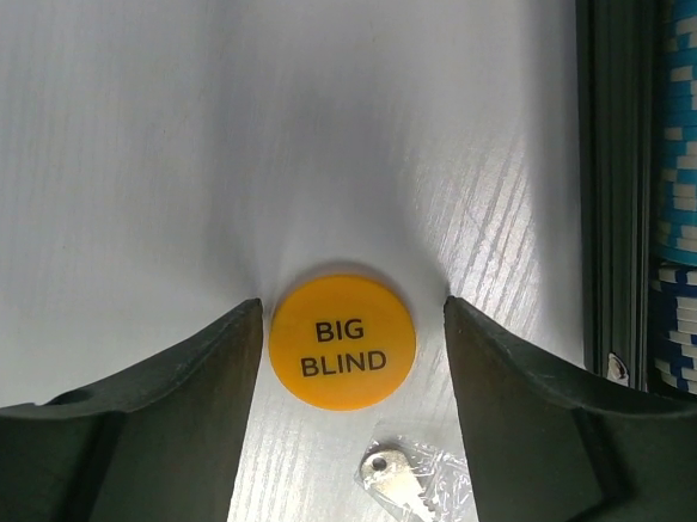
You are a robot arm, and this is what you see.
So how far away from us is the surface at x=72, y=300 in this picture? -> around 149 mm
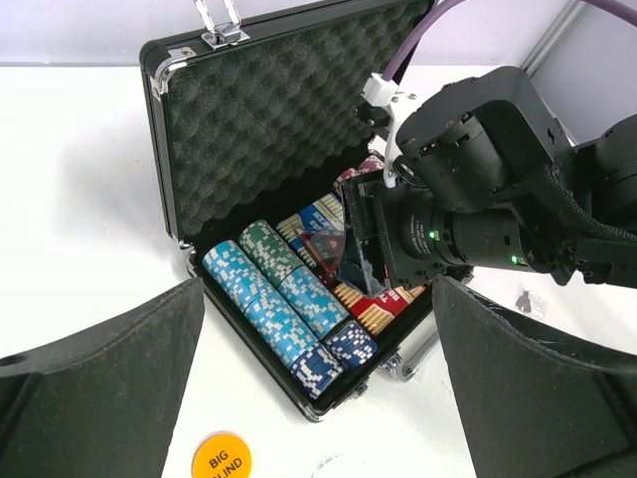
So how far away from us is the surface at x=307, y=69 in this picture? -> around 338 mm
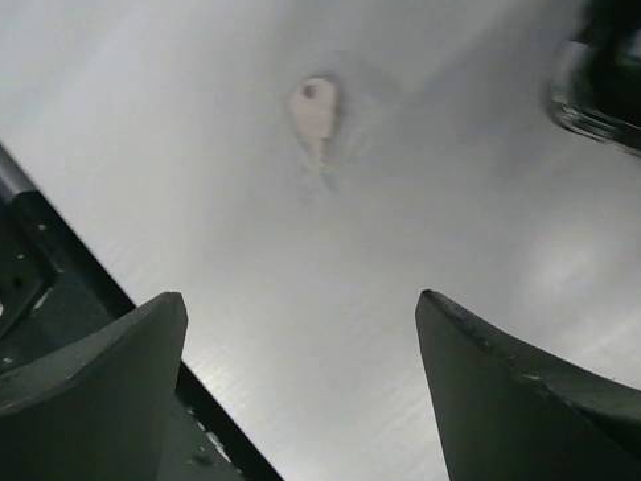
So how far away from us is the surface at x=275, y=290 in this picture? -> around 207 mm
